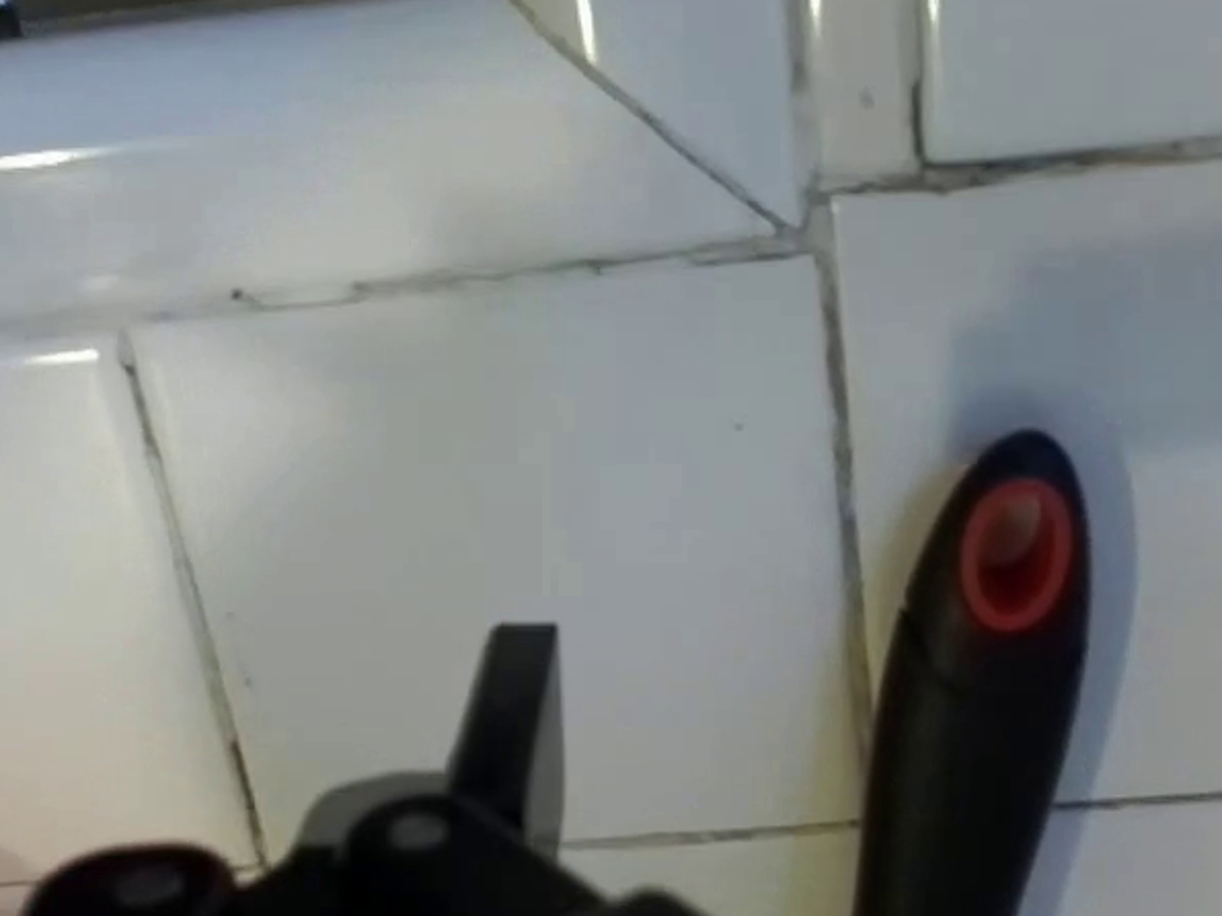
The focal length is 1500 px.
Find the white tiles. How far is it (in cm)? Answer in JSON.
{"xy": [495, 520], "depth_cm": 24.6}
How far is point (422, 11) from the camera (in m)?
0.219
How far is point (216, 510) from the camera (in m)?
0.248
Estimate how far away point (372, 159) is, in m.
0.222
